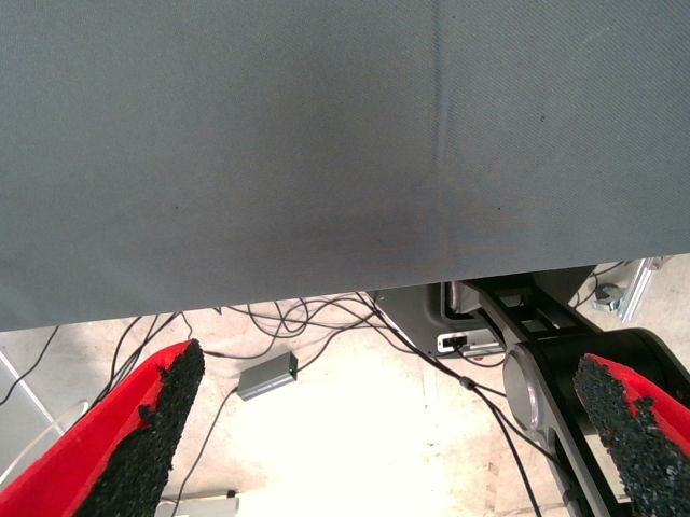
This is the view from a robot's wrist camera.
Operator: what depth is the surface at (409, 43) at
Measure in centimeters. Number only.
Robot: 16.8
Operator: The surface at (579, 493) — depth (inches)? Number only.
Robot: 17.1
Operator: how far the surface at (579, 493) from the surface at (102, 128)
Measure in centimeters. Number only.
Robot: 52.4
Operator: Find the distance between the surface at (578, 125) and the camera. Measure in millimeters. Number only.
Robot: 190
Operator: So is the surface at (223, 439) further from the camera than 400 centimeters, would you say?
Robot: no
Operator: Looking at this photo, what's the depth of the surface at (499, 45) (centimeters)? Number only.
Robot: 17.1
